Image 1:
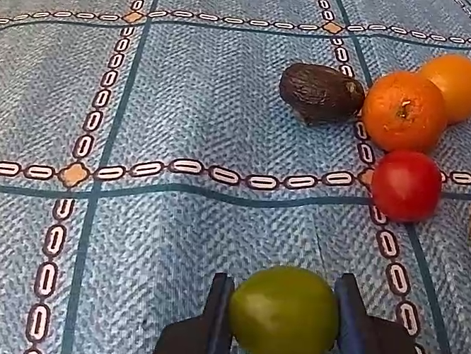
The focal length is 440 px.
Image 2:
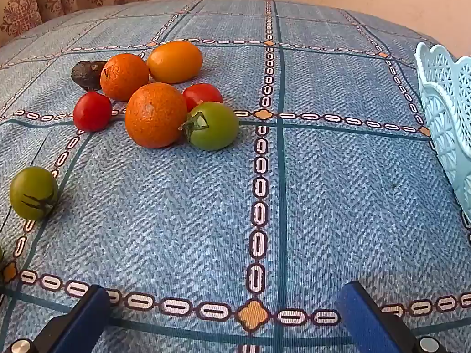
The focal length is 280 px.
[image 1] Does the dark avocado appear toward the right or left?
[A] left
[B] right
B
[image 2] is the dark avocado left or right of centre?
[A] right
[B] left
B
